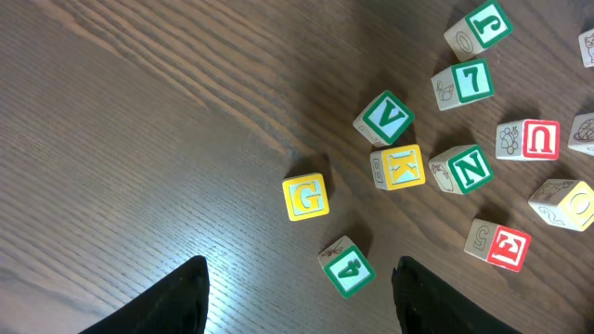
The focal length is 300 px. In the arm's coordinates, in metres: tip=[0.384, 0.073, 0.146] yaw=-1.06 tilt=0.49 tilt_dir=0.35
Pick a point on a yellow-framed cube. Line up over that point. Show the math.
Yellow-framed cube: pixel (303, 188)
Spot straight below the gripper: (281, 213)
Gap right in the image ≈ 0.015 m
Gap up in the image ≈ 0.023 m
Image right, in the arm's axes = (cos(yaw), sin(yaw)) = (cos(-1.06), sin(-1.06)) = (0.489, -0.872)
Image up, in the arm's axes = (-sin(yaw), cos(yaw)) = (0.872, 0.489)
Move = gap right × image right + gap up × image up = 0.015 × (0.489, -0.872) + 0.023 × (0.872, 0.489) = (0.027, -0.002) m
Target = tip + move = (0.384, 0.073) + (0.027, -0.002) = (0.411, 0.071) m
Distance to move = √(0.027² + (-0.002)²) = 0.027 m
Already lined up (within 0.02 m)? 0.027 ≥ 0.02, so no
